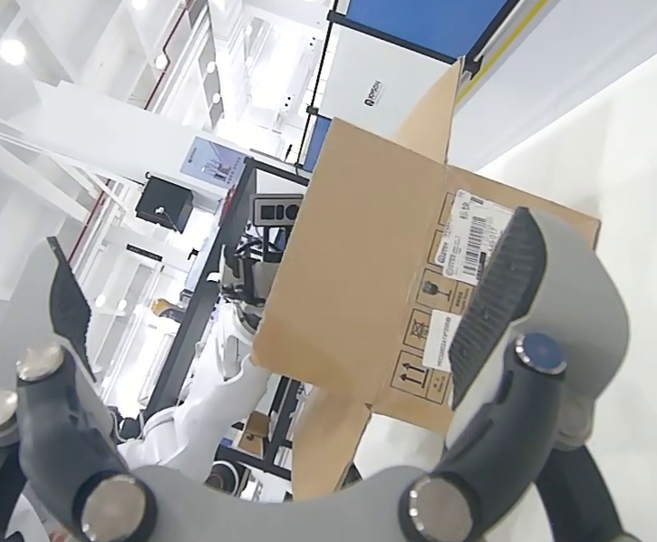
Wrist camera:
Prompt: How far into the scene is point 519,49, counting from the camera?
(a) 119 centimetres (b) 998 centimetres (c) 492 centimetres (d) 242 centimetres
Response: (d) 242 centimetres

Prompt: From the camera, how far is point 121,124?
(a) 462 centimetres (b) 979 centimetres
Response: (a) 462 centimetres

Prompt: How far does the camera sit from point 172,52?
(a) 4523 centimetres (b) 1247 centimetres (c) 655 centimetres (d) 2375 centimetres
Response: (c) 655 centimetres

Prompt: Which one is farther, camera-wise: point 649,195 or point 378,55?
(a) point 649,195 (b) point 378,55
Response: (b) point 378,55

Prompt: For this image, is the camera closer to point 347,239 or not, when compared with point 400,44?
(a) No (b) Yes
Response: (b) Yes

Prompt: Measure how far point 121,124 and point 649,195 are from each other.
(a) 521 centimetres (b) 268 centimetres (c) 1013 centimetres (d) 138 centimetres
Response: (a) 521 centimetres

